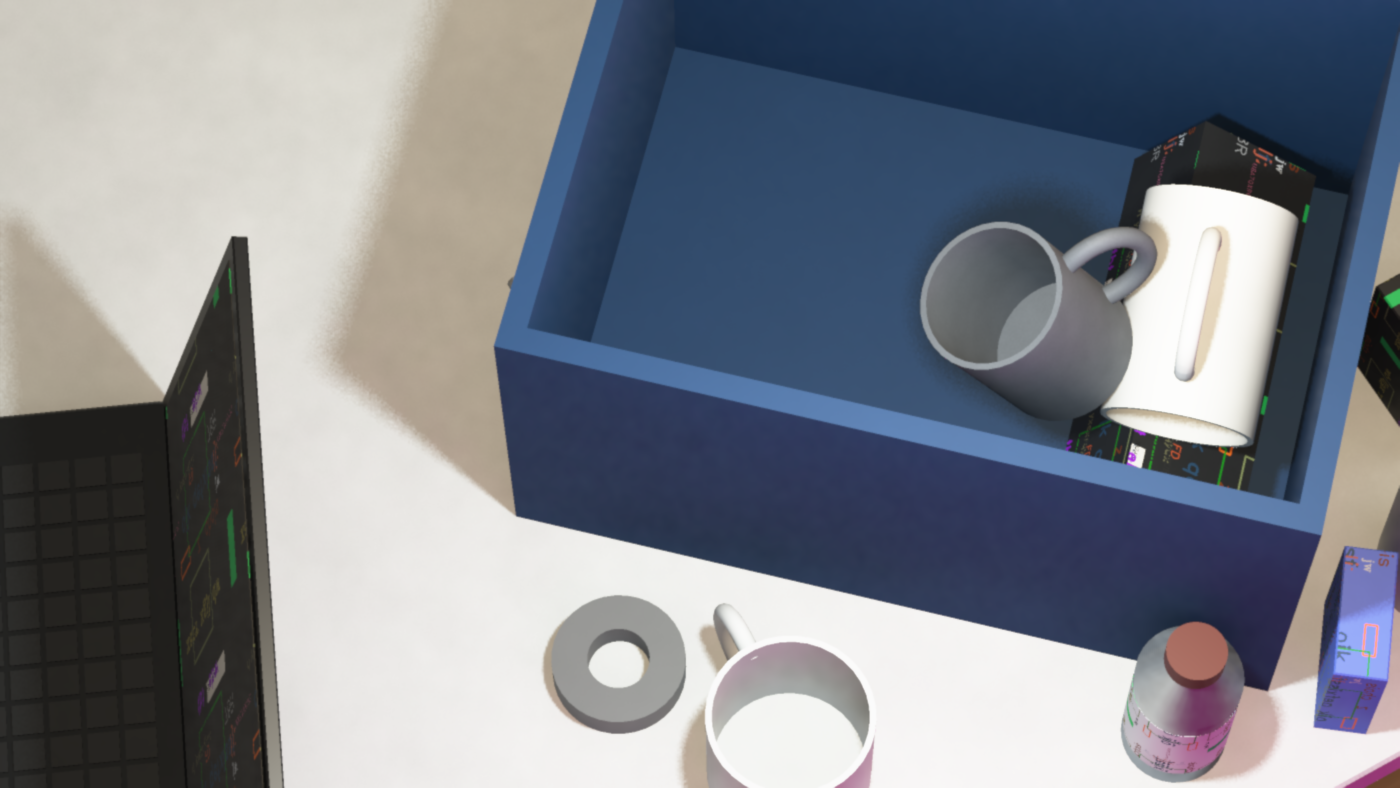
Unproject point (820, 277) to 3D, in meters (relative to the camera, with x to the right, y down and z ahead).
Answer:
(0.064, -0.062, 2.281)

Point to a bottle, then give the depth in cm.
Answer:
(1182, 702), 208.3 cm

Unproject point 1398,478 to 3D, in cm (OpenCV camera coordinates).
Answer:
(36.6, 4.4, 223.5)

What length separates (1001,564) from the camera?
212.1 cm

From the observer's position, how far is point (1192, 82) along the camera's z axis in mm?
2227

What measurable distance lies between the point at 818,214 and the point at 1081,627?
280 millimetres

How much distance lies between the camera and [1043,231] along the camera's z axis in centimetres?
229.0

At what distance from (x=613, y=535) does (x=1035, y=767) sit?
9.84 inches

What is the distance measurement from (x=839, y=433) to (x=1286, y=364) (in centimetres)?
34.3

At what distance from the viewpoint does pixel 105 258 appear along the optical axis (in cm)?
229.2

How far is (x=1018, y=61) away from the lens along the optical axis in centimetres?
225.4

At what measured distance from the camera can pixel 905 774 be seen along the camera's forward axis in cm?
217.4

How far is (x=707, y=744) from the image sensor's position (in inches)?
83.21

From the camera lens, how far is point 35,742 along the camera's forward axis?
217.1cm

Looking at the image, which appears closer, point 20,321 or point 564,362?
point 564,362

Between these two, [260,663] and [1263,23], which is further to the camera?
[1263,23]

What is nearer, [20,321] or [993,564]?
[993,564]

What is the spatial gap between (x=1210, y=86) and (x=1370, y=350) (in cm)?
16.1
